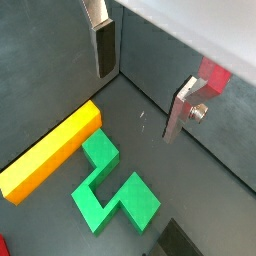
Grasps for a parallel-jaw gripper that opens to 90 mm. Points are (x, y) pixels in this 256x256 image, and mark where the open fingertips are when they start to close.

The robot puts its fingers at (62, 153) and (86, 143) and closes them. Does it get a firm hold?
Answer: No

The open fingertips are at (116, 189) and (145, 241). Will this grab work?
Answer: Yes

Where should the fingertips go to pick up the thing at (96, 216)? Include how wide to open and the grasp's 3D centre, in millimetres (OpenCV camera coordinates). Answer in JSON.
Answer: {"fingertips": [[78, 224], [102, 197]], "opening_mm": 50, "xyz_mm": [-59, 105, 269]}

